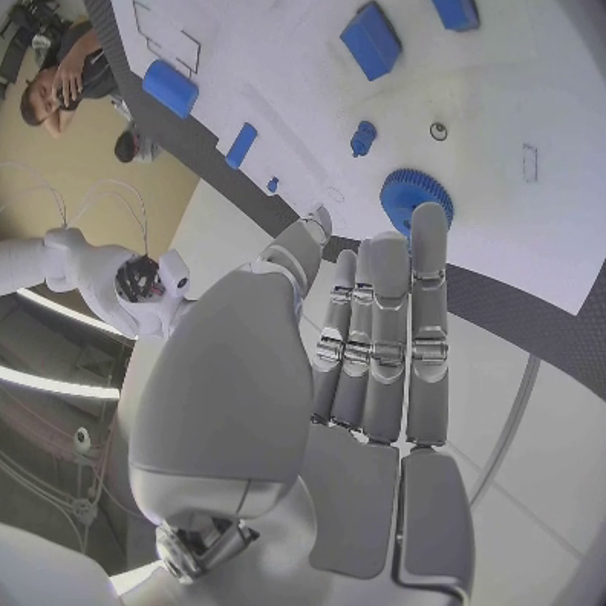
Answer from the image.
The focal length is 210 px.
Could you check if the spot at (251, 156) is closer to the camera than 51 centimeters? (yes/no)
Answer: Yes.
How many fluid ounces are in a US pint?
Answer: There are 16 US fluid ounces in a US pint.
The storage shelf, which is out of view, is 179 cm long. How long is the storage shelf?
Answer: 179 cm.
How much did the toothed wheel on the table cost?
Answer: Can't tell from the photo.
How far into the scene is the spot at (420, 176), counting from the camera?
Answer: 12.4 centimeters.
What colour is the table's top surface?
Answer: White.
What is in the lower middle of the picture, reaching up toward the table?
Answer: A robot hand.
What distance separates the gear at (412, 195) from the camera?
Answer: 13.2 centimeters.
